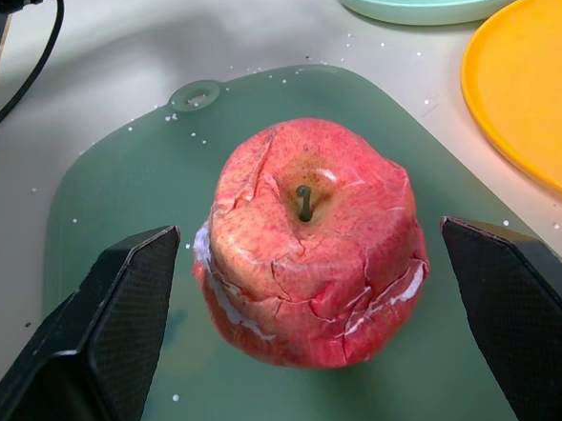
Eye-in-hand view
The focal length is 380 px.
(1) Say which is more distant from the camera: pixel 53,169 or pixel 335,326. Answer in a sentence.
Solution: I think pixel 53,169.
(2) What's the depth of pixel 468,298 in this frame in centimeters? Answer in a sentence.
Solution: I'd estimate 8.7cm.
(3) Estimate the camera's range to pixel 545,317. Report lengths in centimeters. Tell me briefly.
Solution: 6.3cm or so.
